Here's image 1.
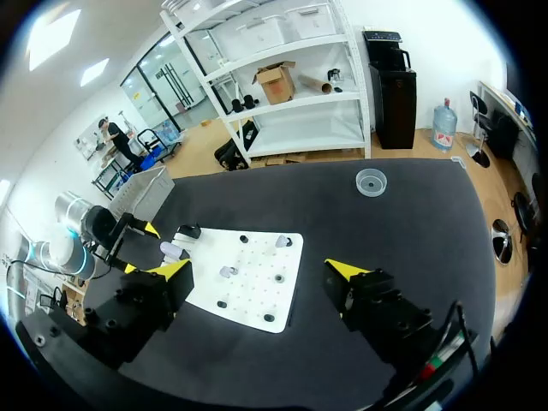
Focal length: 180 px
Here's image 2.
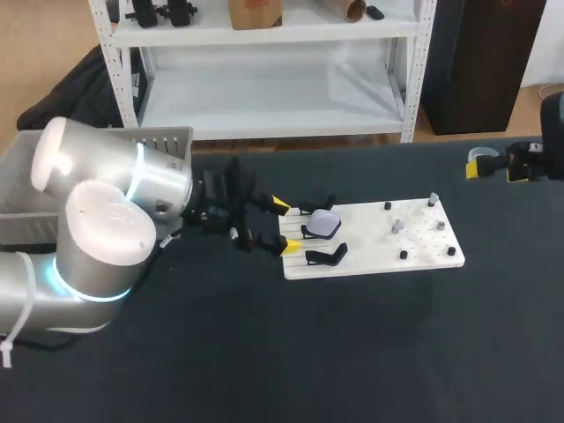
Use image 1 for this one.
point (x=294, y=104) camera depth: 1160 millimeters
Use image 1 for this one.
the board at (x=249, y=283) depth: 261 millimeters
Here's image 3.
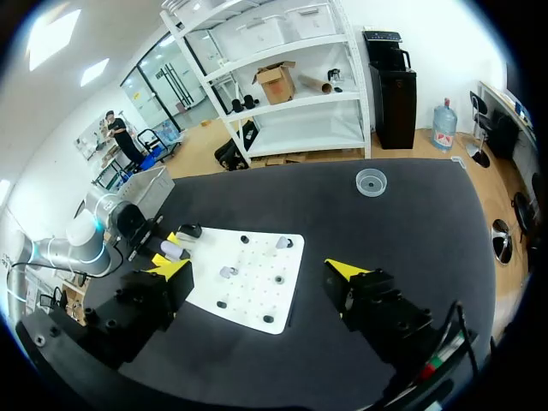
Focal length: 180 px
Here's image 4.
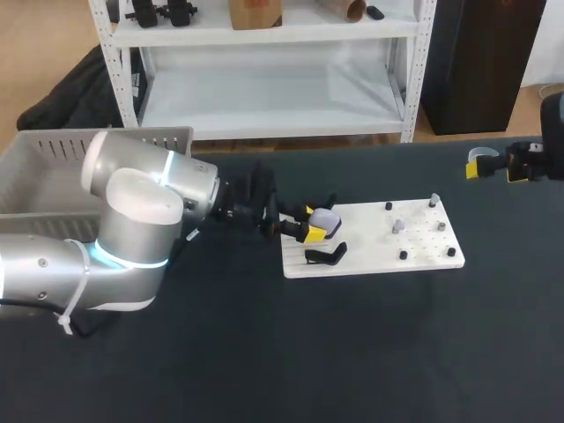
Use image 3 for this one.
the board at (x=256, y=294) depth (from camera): 245 millimeters
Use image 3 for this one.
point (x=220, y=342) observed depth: 209 millimeters
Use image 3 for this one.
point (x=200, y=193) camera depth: 484 millimeters
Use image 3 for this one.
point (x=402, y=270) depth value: 185 millimeters
